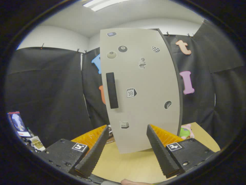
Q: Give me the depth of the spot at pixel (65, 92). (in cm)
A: Approximately 79.4 cm
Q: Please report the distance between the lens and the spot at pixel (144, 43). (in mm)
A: Approximately 200 mm
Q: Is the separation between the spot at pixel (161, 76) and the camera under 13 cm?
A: Nope
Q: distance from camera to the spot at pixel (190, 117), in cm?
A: Approximately 67.2 cm
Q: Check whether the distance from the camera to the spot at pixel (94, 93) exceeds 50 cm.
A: Yep
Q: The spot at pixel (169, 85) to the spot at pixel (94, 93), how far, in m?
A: Approximately 0.914 m
